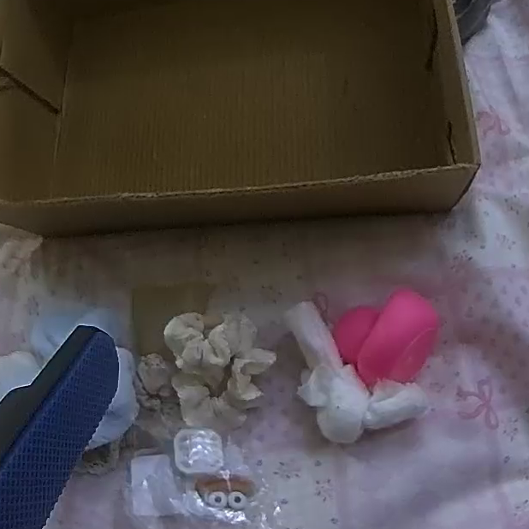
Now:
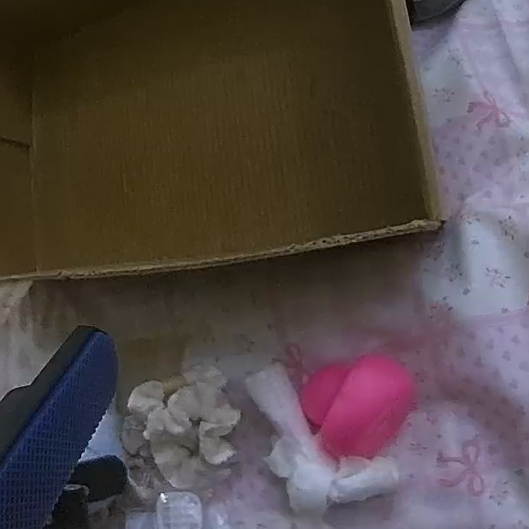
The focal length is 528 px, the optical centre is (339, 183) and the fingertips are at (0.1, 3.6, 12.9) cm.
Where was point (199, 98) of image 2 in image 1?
[238, 84]
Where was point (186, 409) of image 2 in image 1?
[227, 340]
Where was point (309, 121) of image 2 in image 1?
[341, 112]
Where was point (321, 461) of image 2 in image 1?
[357, 386]
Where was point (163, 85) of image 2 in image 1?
[203, 69]
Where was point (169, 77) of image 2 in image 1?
[210, 63]
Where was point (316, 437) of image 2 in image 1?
[348, 367]
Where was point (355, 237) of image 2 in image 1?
[410, 172]
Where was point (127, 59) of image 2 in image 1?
[170, 43]
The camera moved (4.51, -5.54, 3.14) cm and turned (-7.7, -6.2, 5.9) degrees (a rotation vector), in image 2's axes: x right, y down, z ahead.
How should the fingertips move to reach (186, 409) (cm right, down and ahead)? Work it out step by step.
Same point in image 1: (227, 340)
Lens distortion: too large to triangulate
Depth ≈ 20.9 cm
Right of the camera ≈ -6.7 cm
Down from the camera ≈ 9.9 cm
From the fingertips = (right, down, depth) − fingertips = (-6.7, 9.9, 20.9) − (0.1, 3.6, 12.9) = (-6.8, 6.3, 8.0) cm
Between the fingers? no
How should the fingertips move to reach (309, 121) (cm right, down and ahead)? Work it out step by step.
Same point in image 1: (341, 112)
Lens distortion: small
Corrected for the turn = (341, 112) rotated by (7.7, 6.2, -5.9) degrees = (388, 35)
Shift in y = 35 − 121 = -86 px
Pixels from centre = 35 − 183 = -148 px
Depth = (focal length × move down − pixels from centre × move ahead) / shift = (528 × (-5.54) − (-148) × 3.14) / (-86) = (-2925.12 − (-464.72)) / (-86) = -2460.4 / (-86) = 28.6 cm
Right of the camera = (x − centre x) × depth / focal length = (309 − 339) × 28.6 / 528 = -1.6 cm
Down from the camera = (y − centre y) × depth / focal length = (121 − 183) × 28.6 / 528 = -3.4 cm
From the fingertips = (right, down, depth) − fingertips = (-1.6, -3.4, 28.6) − (0.1, 3.6, 12.9) = (-1.7, -7.0, 15.7) cm
Between the fingers? no
